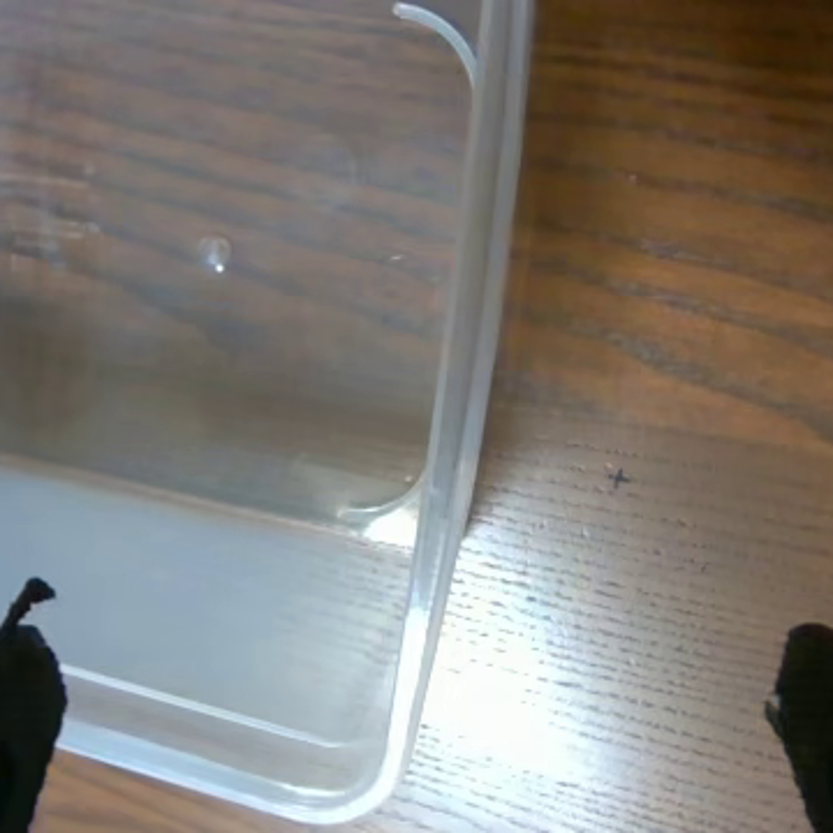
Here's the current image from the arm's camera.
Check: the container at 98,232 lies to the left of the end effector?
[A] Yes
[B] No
A
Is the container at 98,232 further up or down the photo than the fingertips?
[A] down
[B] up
B
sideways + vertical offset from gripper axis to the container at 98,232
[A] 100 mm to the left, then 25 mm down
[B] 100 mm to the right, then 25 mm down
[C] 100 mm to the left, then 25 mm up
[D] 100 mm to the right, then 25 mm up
C
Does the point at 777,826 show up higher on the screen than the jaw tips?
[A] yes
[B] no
B
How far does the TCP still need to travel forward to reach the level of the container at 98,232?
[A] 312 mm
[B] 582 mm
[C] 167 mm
C
